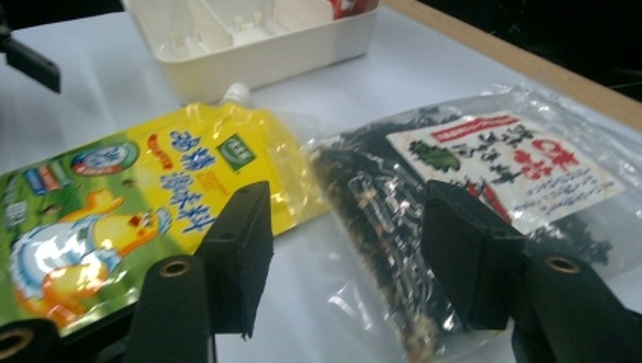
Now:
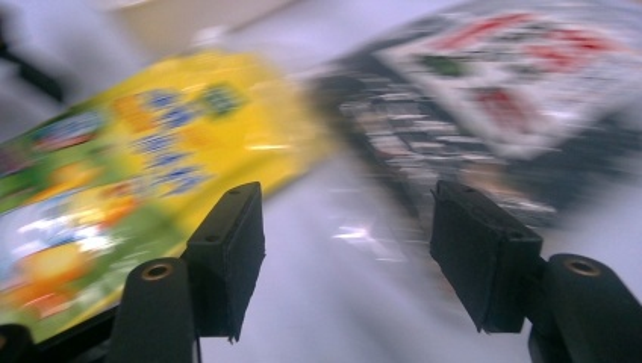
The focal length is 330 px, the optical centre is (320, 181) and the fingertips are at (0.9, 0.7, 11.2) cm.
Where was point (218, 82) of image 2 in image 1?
[236, 134]
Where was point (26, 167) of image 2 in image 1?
[60, 188]
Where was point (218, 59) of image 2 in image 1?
[239, 113]
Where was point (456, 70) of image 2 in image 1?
[450, 163]
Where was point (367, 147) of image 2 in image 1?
[359, 219]
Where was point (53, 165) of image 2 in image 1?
[86, 189]
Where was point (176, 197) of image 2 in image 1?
[191, 234]
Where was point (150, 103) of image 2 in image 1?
[176, 144]
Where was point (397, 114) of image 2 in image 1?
[391, 195]
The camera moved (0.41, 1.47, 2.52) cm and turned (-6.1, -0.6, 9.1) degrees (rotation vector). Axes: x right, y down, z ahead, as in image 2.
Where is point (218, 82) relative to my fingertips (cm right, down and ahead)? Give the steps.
Match in image 1: (236, 134)
Lens distortion: small
With the camera's turn undone = (236, 134) rotated by (6.1, 0.6, -9.1) degrees = (229, 112)
Parallax in y = 112 - 82 = 30 px
Pixels from centre = 112 - 181 = -69 px
Depth = (focal length * move down - pixels from centre * move ahead) / parallax = (330 * 1.47 - (-69) * 2.52) / 30 = (485.1 - (-173.88)) / 30 = 658.98 / 30 = 22.0 cm
Right of the camera = (x - centre x) * depth / focal length = (218 - 320) * 22.0 / 330 = -6.8 cm
Down from the camera = (y - centre y) * depth / focal length = (82 - 181) * 22.0 / 330 = -6.6 cm
Offset = (right, down, depth) - fingertips = (-6.8, -6.6, 22.0) - (0.9, 0.7, 11.2) = (-7.7, -7.3, 10.8) cm
If I closed now, would that point be between the fingertips? no
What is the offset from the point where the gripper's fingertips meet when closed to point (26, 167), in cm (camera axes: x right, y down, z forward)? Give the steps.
Match in image 1: (60, 188)
Lens distortion: small
With the camera's turn undone = (60, 188) rotated by (6.1, 0.6, -9.1) degrees = (68, 193)
Parallax in x = 68 - 26 = 42 px
Pixels from centre = 68 - 320 = -252 px
Depth = (focal length * move right - pixels from centre * move ahead) / parallax = (330 * 0.41 - (-252) * 2.52) / 42 = (135.3 - (-635.04)) / 42 = 770.34 / 42 = 18.3 cm
Right of the camera: about -16.5 cm
Down from the camera: about -0.8 cm
Offset = (right, down, depth) - fingertips = (-16.5, -0.8, 18.3) - (0.9, 0.7, 11.2) = (-17.4, -1.5, 7.1) cm
If I closed now, would that point be between the fingertips? no
